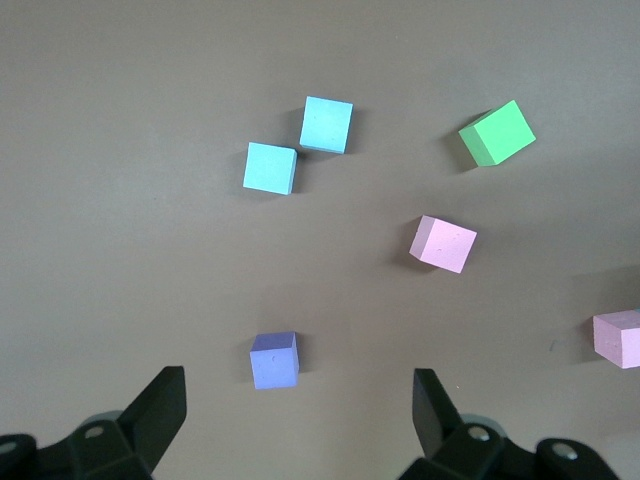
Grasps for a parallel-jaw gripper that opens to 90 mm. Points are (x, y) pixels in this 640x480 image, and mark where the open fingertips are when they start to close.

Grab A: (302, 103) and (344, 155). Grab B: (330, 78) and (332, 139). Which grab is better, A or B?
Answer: A

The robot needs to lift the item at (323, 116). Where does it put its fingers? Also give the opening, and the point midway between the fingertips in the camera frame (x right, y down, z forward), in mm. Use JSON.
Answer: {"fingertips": [[297, 122], [354, 133]], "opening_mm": 79, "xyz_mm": [4, -159, 528]}

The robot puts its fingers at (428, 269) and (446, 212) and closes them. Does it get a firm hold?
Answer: Yes

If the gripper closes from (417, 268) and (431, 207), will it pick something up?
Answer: Yes

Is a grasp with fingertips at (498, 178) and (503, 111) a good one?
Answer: No

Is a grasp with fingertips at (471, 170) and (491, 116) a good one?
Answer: No

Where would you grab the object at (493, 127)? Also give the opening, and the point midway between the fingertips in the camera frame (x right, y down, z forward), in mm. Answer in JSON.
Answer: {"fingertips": [[467, 118], [522, 151]], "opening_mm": 90, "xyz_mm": [234, -149, 525]}

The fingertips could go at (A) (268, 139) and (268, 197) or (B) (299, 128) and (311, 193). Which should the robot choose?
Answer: A

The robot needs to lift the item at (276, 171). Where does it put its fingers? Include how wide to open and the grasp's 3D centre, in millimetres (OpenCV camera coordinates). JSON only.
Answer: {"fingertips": [[243, 164], [300, 174]], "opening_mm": 80, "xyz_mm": [-70, -104, 536]}

